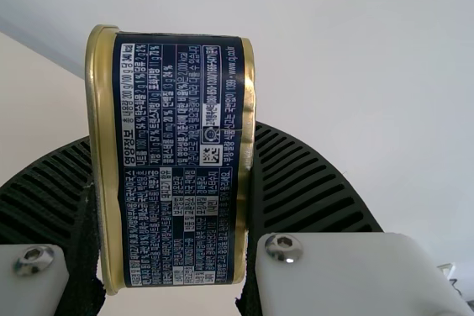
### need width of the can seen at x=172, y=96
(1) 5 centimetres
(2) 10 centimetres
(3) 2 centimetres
1

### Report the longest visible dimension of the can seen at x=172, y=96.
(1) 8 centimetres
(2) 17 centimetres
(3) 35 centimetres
1

